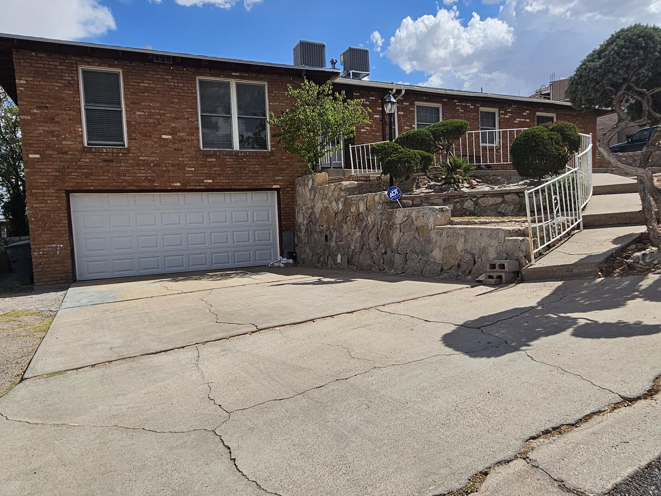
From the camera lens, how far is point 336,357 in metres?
4.27

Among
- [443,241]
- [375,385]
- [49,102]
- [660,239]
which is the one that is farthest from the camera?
[49,102]

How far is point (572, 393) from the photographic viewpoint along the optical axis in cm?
303

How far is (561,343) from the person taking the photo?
3.96 meters

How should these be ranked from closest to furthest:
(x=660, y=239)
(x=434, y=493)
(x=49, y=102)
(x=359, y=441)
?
(x=434, y=493) → (x=359, y=441) → (x=660, y=239) → (x=49, y=102)

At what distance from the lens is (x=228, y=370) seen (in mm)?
4200

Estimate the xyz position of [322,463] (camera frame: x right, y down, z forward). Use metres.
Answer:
(-0.03, 1.14, 2.58)

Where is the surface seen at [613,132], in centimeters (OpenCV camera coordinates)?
(364, -147, 597)

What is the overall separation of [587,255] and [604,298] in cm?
162

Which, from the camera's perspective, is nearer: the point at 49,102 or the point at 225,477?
the point at 225,477

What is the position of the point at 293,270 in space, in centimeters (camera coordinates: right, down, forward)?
(-80, 51, 1115)

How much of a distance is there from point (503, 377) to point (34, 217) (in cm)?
1052

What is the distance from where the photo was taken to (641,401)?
9.19ft

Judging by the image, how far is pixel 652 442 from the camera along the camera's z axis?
93.1 inches

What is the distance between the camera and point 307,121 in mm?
11202

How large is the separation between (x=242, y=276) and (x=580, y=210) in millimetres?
6765

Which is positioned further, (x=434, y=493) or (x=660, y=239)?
(x=660, y=239)

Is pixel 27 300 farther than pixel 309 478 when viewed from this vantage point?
Yes

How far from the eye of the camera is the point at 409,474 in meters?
2.39

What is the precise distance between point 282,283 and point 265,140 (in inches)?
198

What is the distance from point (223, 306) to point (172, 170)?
5.74 meters

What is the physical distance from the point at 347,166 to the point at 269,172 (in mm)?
2500

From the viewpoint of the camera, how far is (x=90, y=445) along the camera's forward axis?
3.05 metres
